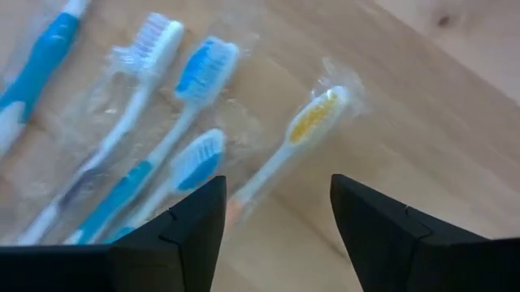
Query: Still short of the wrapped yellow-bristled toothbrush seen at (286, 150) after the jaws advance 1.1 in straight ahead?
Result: no
